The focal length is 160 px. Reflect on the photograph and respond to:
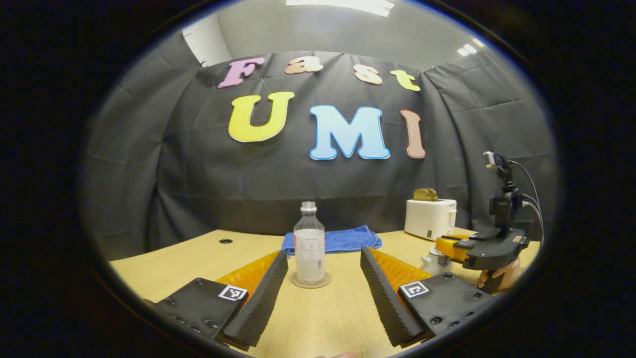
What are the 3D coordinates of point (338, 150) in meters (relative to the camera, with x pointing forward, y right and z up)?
(0.717, 0.093, 0.159)

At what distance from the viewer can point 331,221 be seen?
0.70 m

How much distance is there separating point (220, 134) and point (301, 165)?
473 mm

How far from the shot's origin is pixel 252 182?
675 mm

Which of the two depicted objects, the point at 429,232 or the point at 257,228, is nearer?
the point at 429,232

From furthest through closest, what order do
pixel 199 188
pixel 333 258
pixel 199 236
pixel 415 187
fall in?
pixel 415 187, pixel 199 188, pixel 199 236, pixel 333 258

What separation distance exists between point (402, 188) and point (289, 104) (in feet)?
2.50

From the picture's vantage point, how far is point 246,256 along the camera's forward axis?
1.443ft

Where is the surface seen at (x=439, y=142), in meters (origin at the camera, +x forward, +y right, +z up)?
(0.787, 0.790, 0.284)

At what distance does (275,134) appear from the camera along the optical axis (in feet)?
2.29

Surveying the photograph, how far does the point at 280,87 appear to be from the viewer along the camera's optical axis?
2.367 ft

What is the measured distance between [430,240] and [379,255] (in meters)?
0.60

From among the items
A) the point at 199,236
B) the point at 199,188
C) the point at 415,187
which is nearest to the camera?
the point at 199,236

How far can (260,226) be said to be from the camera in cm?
67.1

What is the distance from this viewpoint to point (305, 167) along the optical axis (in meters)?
0.70

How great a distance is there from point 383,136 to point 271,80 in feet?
2.43

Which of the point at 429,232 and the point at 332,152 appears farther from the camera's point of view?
the point at 332,152

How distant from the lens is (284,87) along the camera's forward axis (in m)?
0.72

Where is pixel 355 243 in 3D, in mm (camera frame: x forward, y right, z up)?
(522, 132, -254)

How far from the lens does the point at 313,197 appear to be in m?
0.70

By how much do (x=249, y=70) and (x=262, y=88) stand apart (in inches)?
10.40

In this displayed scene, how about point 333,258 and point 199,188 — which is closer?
point 333,258

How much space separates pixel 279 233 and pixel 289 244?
185mm
